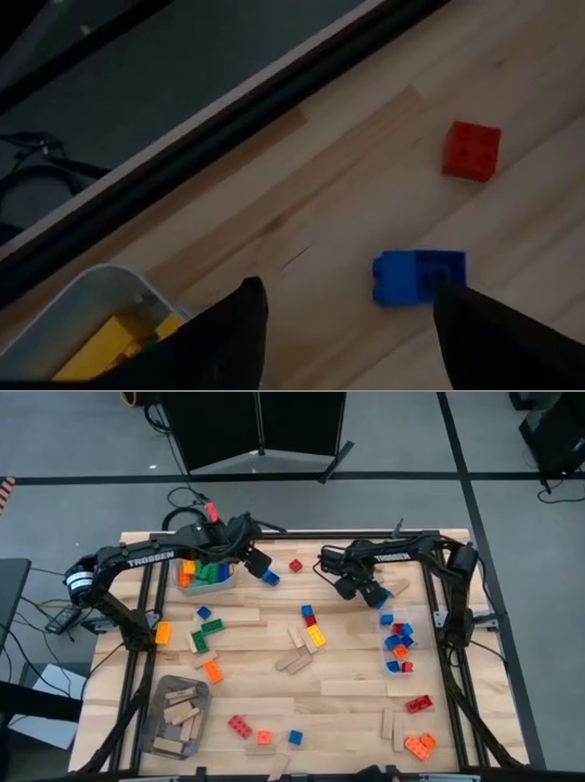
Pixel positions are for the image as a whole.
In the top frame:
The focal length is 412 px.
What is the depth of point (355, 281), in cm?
27.3
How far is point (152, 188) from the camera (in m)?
0.283
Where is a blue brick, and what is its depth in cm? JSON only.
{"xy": [419, 275], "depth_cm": 24.3}
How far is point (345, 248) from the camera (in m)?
0.278
